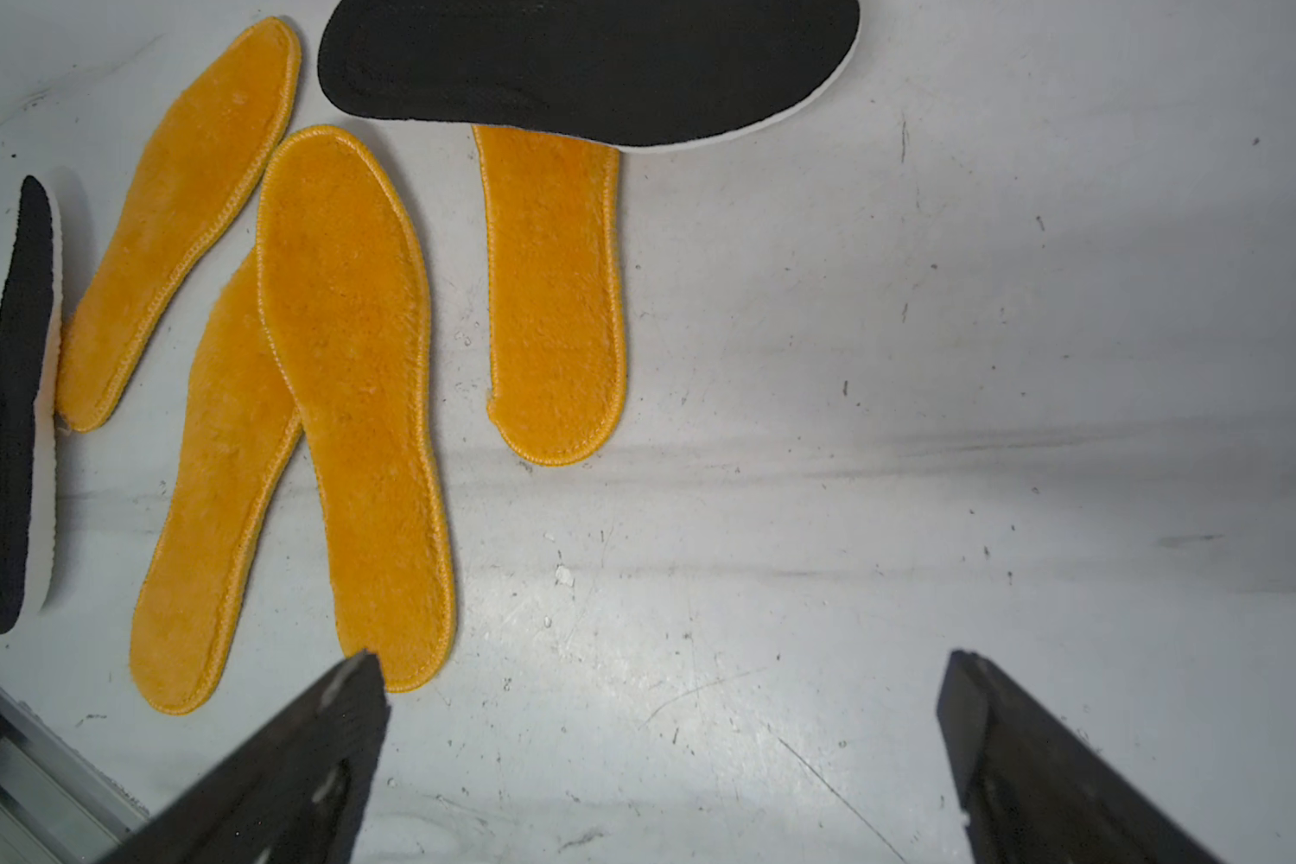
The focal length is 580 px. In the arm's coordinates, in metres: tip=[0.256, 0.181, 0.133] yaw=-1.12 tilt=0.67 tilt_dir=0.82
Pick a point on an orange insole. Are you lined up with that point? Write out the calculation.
Orange insole: at (546, 175)
Spot straight below the gripper: (760, 561)
Offset right in the picture ≈ -0.087 m
Offset up in the picture ≈ 0.143 m
Picture right, in the arm's axes = (cos(yaw), sin(yaw)) = (cos(-1.12), sin(-1.12)) = (0.436, -0.900)
Picture up, in the arm's axes = (-sin(yaw), cos(yaw)) = (0.900, 0.436)
Move = offset right * picture right + offset up * picture up = -0.087 * (0.436, -0.900) + 0.143 * (0.900, 0.436) = (0.091, 0.141) m
Target = tip + move = (0.256, 0.181) + (0.091, 0.141) = (0.347, 0.322) m
Distance to move = sqrt(0.091^2 + 0.141^2) = 0.168 m
Lined up (within 0.02 m)? 0.168 >= 0.02, so no
